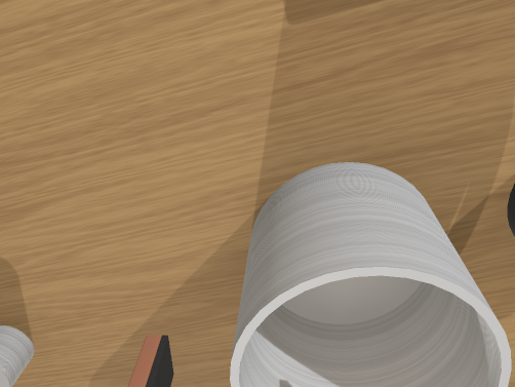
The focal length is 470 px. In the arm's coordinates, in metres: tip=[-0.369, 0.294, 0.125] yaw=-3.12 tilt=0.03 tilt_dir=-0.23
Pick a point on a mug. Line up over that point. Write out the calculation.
Mug: pixel (364, 335)
Where the gripper would land: (322, 190)
Error right in the picture ≈ 0.023 m
Error up in the picture ≈ -0.073 m
Picture right, in the arm's axes = (cos(yaw), sin(yaw)) = (cos(-3.12), sin(-3.12)) = (-1.000, -0.022)
Picture up, in the arm's axes = (-sin(yaw), cos(yaw)) = (0.022, -1.000)
Move = error right × picture right + error up × picture up = 0.023 × (-1.000, -0.022) + (-0.073) × (0.022, -1.000) = (-0.025, 0.072) m
Target = tip + move = (-0.369, 0.294) + (-0.025, 0.072) = (-0.394, 0.366) m
Distance to move = √((-0.025)² + 0.072²) = 0.076 m
Lined up already (within 0.02 m)? 0.076 ≥ 0.02, so no
